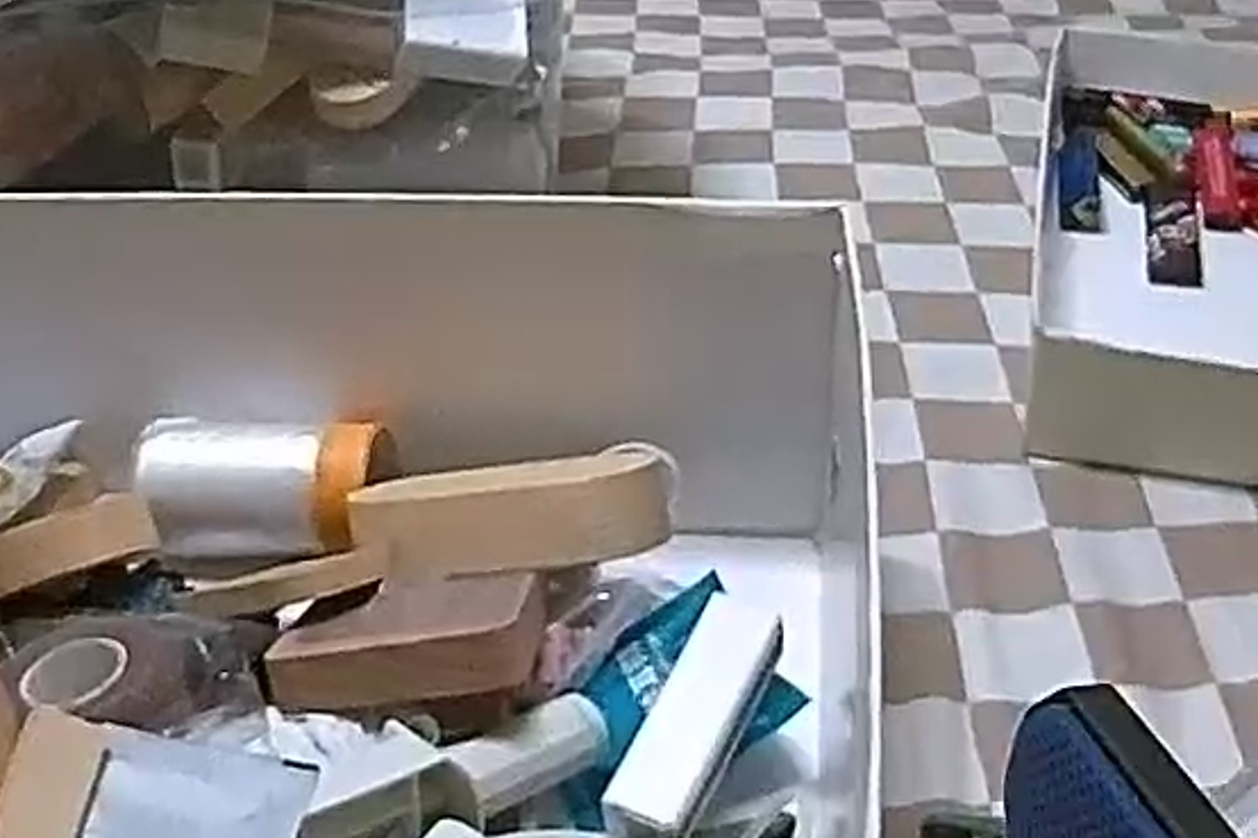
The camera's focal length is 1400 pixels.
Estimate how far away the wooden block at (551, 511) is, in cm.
38.5
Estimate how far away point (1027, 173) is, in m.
0.633
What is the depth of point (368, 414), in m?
0.441
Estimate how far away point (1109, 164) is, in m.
0.615
